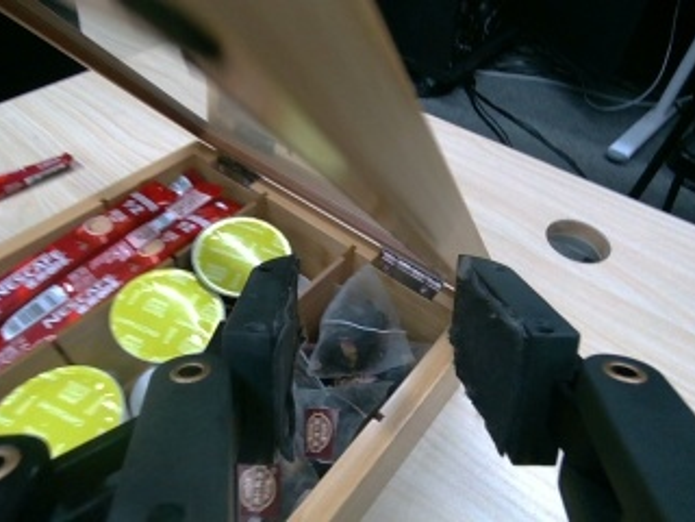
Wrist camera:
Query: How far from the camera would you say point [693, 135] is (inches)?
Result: 36.4
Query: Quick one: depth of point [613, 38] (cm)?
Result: 155.8
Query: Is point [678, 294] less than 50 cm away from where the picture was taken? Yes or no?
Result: yes
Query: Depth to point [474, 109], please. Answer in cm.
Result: 177.5
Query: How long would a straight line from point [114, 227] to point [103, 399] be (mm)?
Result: 115
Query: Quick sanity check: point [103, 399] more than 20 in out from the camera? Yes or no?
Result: no
